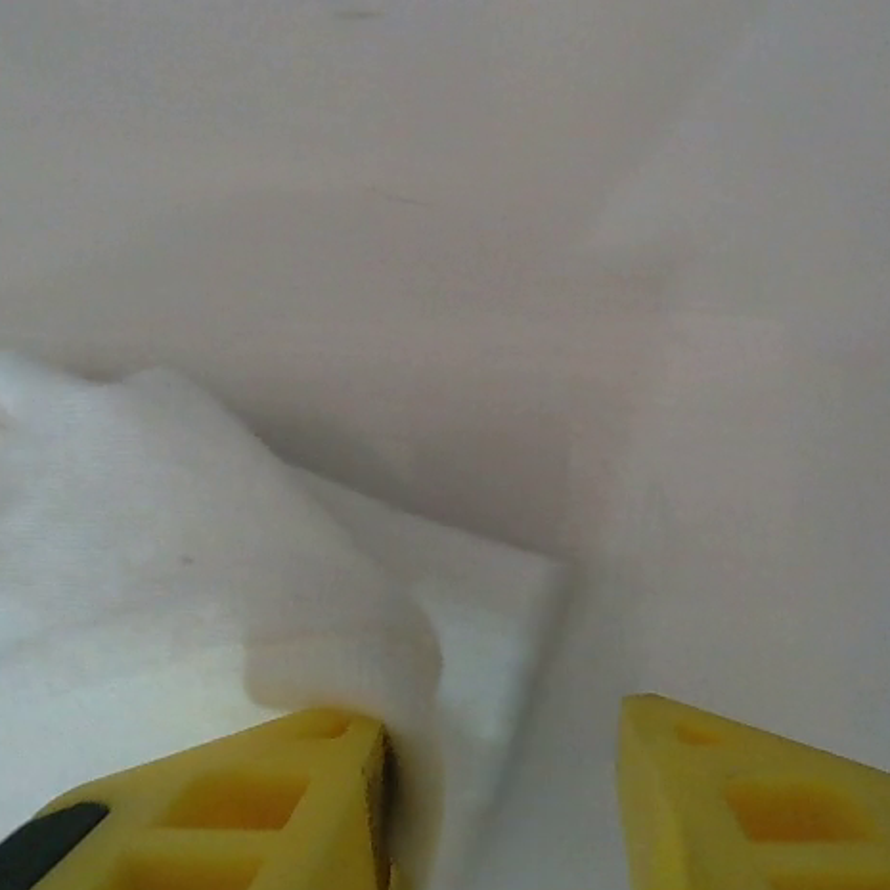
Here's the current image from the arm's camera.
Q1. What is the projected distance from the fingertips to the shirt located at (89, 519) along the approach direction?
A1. Roughly 45 mm.

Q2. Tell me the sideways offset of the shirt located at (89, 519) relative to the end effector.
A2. 76 mm left.

